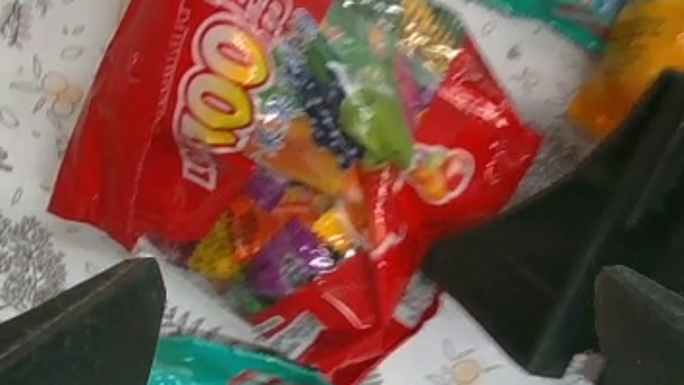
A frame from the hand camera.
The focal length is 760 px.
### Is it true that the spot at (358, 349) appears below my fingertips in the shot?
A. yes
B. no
A.

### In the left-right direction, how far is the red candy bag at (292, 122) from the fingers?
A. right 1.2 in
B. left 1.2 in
B.

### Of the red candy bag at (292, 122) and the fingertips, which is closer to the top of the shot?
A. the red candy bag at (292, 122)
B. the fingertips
A.

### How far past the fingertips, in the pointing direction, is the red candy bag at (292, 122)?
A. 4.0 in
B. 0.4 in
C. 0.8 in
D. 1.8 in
A.

